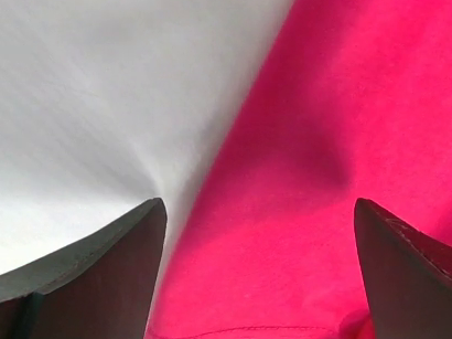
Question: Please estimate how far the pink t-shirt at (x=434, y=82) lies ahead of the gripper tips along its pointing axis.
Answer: 22 mm

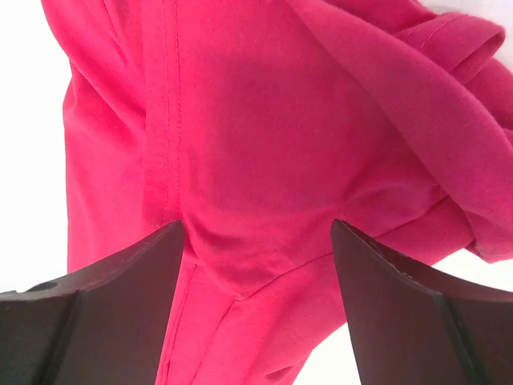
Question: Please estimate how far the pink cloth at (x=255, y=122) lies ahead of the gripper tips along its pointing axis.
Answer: 48 mm

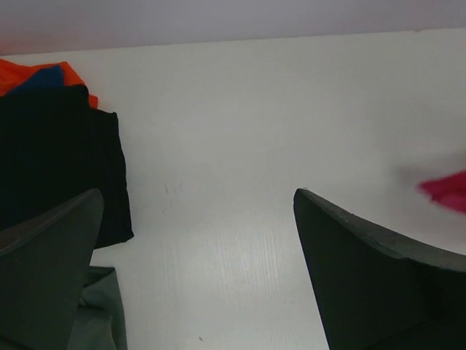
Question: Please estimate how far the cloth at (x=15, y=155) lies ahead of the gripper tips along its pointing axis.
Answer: 171 mm

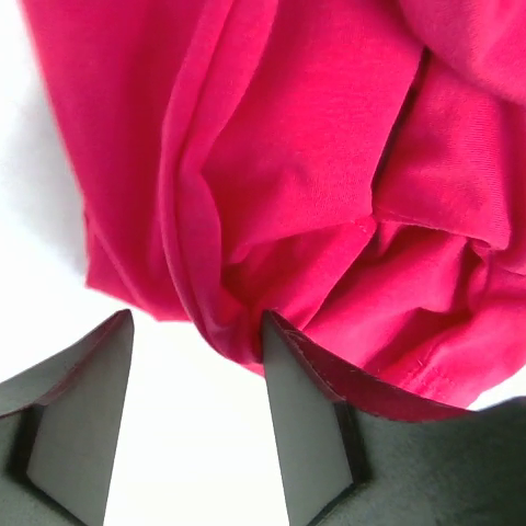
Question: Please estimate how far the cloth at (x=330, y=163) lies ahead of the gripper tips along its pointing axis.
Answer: 19 mm

